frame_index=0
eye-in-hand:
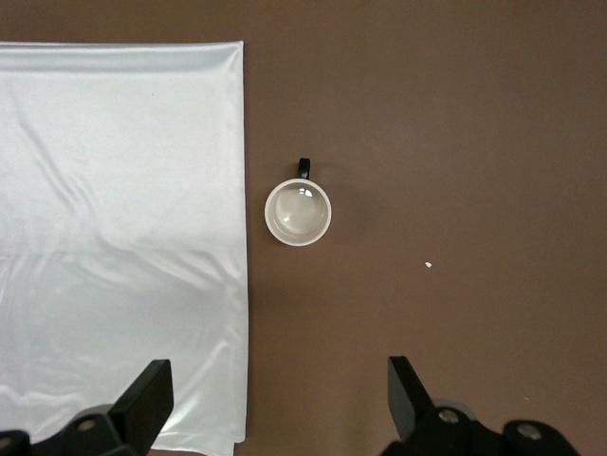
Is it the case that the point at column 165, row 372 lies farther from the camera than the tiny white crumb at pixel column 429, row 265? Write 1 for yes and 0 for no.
0
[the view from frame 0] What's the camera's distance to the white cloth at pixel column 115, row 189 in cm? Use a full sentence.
The white cloth at pixel column 115, row 189 is at a depth of 61.1cm.
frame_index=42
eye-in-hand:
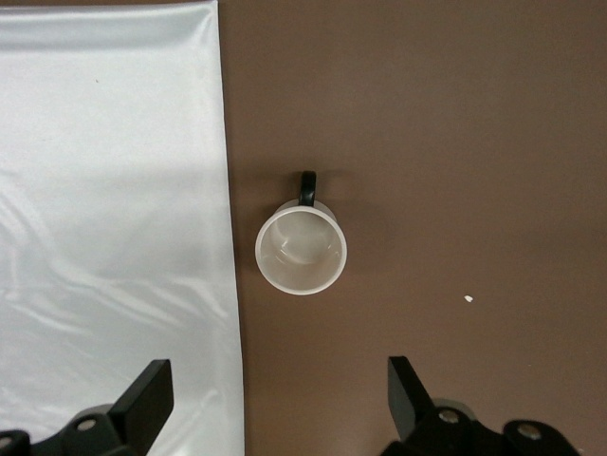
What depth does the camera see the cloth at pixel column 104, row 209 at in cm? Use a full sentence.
The z-distance from the camera to the cloth at pixel column 104, row 209 is 46.5cm.
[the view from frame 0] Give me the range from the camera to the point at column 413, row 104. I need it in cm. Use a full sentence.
The z-distance from the camera to the point at column 413, row 104 is 58.0cm.
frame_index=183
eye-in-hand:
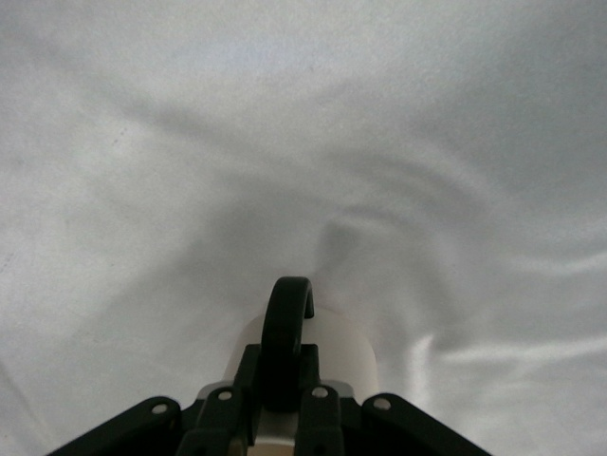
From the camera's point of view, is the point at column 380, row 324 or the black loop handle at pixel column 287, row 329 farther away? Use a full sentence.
Between the point at column 380, row 324 and the black loop handle at pixel column 287, row 329, the one that lies farther from the camera is the point at column 380, row 324.
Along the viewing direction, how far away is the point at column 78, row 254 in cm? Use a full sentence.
From the lens, the point at column 78, row 254 is about 23.7cm away.
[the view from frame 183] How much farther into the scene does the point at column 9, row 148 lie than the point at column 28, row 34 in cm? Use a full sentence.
Measured from the camera, the point at column 9, row 148 sits behind the point at column 28, row 34 by 2.8cm.
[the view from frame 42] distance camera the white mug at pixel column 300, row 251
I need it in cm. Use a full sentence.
The white mug at pixel column 300, row 251 is at a depth of 46.9cm.
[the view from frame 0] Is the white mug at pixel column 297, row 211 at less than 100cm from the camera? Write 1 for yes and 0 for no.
1
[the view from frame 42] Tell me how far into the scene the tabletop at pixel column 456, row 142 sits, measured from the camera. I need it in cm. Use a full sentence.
The camera is separated from the tabletop at pixel column 456, row 142 by 42.9cm.
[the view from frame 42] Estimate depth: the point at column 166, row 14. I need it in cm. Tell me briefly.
The depth of the point at column 166, row 14 is 40.7cm.
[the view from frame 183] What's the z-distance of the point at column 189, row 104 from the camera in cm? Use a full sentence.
The camera sees the point at column 189, row 104 at a depth of 18.7cm.
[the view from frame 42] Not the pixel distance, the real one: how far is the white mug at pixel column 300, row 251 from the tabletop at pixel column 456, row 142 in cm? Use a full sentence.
The tabletop at pixel column 456, row 142 lies at a distance from the white mug at pixel column 300, row 251 of about 22.8cm.
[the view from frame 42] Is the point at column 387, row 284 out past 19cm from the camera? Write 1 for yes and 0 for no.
1
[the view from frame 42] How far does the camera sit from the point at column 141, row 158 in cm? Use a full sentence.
The picture puts the point at column 141, row 158 at a depth of 44.8cm.
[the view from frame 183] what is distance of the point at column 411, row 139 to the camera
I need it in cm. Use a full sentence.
The point at column 411, row 139 has a depth from the camera of 18.2cm.
